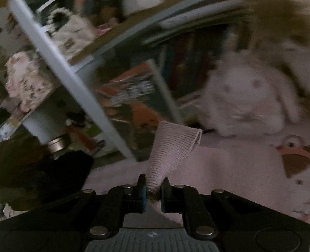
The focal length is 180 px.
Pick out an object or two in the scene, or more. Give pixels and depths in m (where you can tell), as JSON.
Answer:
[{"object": "pink plush bunny", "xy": [246, 97], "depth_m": 0.303}, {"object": "ribbed beige sleeve cuff", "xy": [171, 148], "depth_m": 0.131}, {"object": "fluffy cat", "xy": [301, 35]}]

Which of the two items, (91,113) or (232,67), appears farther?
(91,113)

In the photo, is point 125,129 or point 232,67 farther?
point 125,129

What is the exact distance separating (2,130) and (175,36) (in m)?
0.891

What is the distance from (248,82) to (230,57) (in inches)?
2.41

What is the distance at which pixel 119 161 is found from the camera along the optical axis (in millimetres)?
547

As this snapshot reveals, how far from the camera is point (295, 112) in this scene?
0.275 m

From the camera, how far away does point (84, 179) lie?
568 millimetres

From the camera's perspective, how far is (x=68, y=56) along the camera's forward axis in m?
0.383

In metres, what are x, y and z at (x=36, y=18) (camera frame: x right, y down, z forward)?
(-0.286, -0.269, 0.311)

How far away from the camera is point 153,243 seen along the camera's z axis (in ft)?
0.159

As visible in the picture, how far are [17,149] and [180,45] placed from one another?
0.600 m

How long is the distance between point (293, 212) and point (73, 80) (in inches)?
20.54

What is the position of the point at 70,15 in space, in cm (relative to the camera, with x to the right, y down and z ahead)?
(-20.1, -27.0, 33.9)

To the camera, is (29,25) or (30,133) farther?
(30,133)

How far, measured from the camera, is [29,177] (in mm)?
469

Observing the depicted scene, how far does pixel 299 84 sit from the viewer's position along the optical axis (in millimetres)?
329

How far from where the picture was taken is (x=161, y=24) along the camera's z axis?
0.295 m
